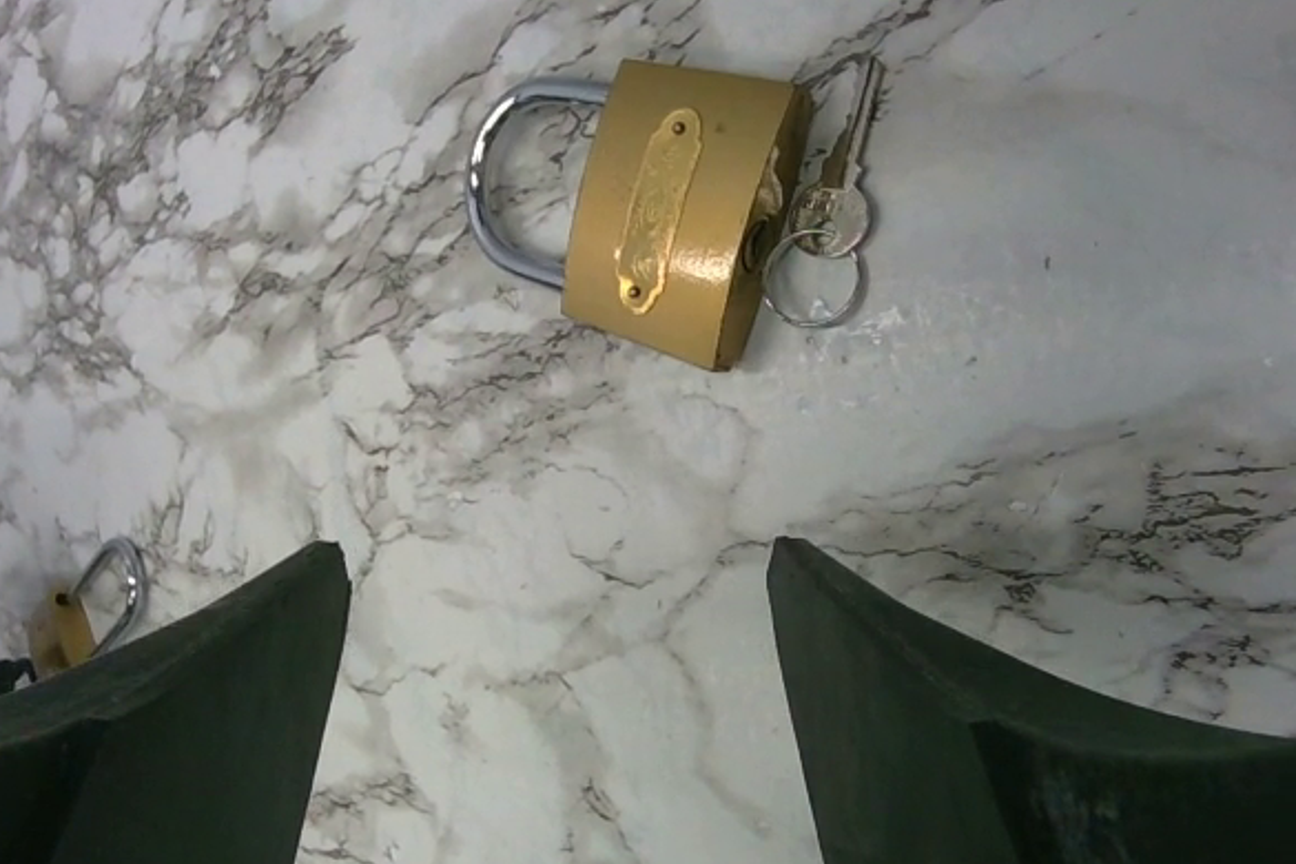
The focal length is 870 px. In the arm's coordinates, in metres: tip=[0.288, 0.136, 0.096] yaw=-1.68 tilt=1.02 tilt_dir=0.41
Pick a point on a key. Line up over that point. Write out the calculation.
Key: at (836, 209)
Going straight down, the gripper lands at: (779, 514)
Offset right in the picture ~ 0.017 m
Offset up in the picture ~ 0.071 m
Picture right, in the arm's axes = (cos(yaw), sin(yaw)) = (cos(-1.68), sin(-1.68)) = (-0.109, -0.994)
Picture up, in the arm's axes = (-sin(yaw), cos(yaw)) = (0.994, -0.109)
Move = offset right * picture right + offset up * picture up = 0.017 * (-0.109, -0.994) + 0.071 * (0.994, -0.109) = (0.069, -0.025) m
Goal = tip + move = (0.288, 0.136) + (0.069, -0.025) = (0.357, 0.111) m
Length of the move = sqrt(0.069**2 + (-0.025)**2) = 0.073 m
Lined up before the move (within 0.02 m)? 0.073 >= 0.02, so no
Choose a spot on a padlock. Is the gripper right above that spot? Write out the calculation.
Padlock: at (698, 151)
Going straight down, the gripper lands at: (779, 514)
Offset right in the picture ~ -0.009 m
Offset up in the picture ~ 0.085 m
Picture right, in the arm's axes = (cos(yaw), sin(yaw)) = (cos(-1.68), sin(-1.68)) = (-0.109, -0.994)
Picture up, in the arm's axes = (-sin(yaw), cos(yaw)) = (0.994, -0.109)
Move = offset right * picture right + offset up * picture up = -0.009 * (-0.109, -0.994) + 0.085 * (0.994, -0.109) = (0.085, 0.000) m
Goal = tip + move = (0.288, 0.136) + (0.085, 0.000) = (0.373, 0.136) m
Length of the move = sqrt(0.085**2 + 0.000**2) = 0.085 m
Lined up (within 0.02 m)? 0.085 >= 0.02, so no
